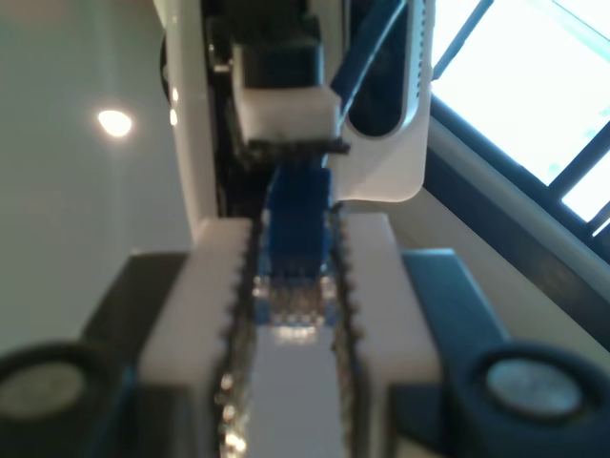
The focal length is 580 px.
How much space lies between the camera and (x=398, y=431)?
2.74 inches

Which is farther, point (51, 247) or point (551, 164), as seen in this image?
point (551, 164)

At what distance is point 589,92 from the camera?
2.687 m

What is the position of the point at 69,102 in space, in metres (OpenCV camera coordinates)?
(-0.988, -0.550, 2.474)

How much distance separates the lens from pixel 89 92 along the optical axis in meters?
2.516

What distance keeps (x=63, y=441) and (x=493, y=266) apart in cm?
282.4

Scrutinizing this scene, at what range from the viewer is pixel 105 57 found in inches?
101.62

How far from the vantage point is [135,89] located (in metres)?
2.592

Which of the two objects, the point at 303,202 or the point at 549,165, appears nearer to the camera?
the point at 303,202

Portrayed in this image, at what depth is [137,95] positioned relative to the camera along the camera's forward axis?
2.586 metres

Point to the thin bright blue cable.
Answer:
(296, 230)

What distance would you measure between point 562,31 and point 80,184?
2.258m

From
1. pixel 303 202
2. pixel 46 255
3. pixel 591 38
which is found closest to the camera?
pixel 303 202

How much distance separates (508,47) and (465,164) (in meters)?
0.595

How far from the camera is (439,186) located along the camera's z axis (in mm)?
2852

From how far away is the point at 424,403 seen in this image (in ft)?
0.235

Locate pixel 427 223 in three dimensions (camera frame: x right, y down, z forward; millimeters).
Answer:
(586, -43, 2729)

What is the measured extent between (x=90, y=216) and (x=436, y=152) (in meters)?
1.623
